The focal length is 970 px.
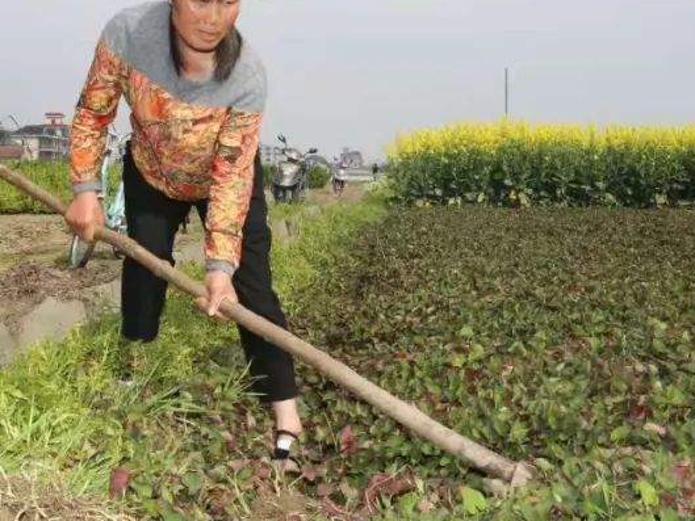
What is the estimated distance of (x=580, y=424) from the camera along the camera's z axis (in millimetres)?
3180

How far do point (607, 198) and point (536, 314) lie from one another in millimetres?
10833

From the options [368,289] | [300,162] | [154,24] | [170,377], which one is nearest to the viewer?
[154,24]

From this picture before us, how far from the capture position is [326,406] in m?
3.73

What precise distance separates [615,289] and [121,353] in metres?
3.00

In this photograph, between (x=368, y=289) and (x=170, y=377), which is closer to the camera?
(x=170, y=377)

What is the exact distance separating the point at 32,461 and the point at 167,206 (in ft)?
3.60

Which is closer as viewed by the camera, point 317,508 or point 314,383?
point 317,508

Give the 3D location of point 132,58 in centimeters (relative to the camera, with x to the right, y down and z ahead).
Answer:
(-72, -68, 323)

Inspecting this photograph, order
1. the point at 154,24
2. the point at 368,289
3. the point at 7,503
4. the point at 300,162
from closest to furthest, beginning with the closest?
1. the point at 7,503
2. the point at 154,24
3. the point at 368,289
4. the point at 300,162

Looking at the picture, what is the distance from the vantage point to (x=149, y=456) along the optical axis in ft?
9.98

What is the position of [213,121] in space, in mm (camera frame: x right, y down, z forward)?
(-450, -468, 3244)

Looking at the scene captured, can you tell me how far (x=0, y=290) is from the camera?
5.69 m

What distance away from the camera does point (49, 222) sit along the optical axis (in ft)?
37.3

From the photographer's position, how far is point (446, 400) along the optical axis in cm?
361

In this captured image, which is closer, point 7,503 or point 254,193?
point 7,503

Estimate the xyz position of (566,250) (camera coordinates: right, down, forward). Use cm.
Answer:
(174, -9, 774)

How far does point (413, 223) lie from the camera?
1110cm

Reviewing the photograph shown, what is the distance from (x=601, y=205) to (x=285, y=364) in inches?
498

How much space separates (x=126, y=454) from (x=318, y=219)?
25.4ft

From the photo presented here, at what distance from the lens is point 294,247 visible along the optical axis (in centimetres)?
819

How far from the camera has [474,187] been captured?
1574 cm

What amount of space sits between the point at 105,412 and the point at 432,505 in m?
1.24
